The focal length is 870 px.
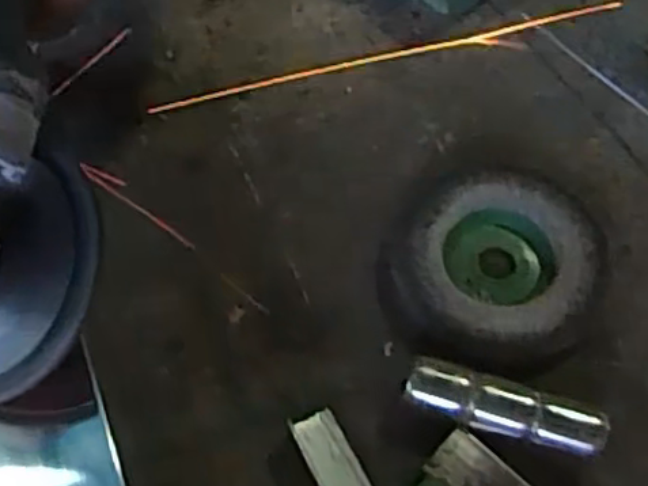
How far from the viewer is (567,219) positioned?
1.251ft

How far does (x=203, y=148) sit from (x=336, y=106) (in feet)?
0.22

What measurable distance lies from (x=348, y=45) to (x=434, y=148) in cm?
7.4

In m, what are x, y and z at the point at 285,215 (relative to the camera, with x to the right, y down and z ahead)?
(-0.017, -0.012, 0.400)

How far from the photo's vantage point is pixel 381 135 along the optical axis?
16.64 inches

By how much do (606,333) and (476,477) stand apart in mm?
88

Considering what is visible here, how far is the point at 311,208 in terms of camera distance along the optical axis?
0.40m

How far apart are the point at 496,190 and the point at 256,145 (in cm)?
11.5

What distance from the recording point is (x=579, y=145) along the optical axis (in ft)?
1.37

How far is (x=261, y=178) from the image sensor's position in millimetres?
410

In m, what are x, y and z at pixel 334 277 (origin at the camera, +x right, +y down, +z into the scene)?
(0.005, 0.016, 0.385)

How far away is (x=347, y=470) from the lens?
0.34 m

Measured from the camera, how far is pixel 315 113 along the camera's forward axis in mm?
427

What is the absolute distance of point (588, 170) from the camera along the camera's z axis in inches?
16.16

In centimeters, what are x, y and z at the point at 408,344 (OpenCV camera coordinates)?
(3.5, 4.3, 36.3)

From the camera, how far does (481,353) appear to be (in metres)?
0.35
